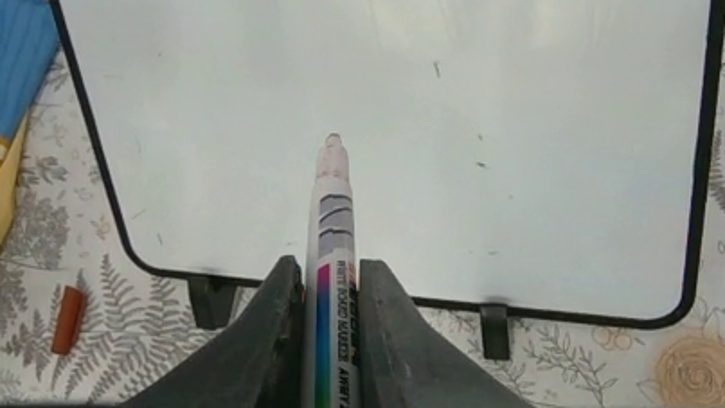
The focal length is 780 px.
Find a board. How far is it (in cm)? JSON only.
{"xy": [414, 13], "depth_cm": 32.0}
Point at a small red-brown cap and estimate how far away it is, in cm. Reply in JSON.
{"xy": [69, 320], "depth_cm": 47.7}
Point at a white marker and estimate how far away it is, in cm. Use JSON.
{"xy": [331, 191], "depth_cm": 17.9}
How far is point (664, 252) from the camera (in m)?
0.335
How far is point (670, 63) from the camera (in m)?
0.295
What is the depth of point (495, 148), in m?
0.337
